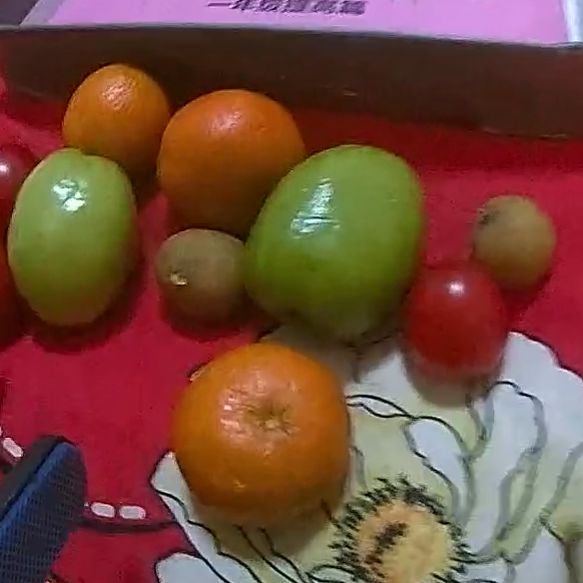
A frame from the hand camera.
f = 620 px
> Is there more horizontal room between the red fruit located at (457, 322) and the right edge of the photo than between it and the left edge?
no
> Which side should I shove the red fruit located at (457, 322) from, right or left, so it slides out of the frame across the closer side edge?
left
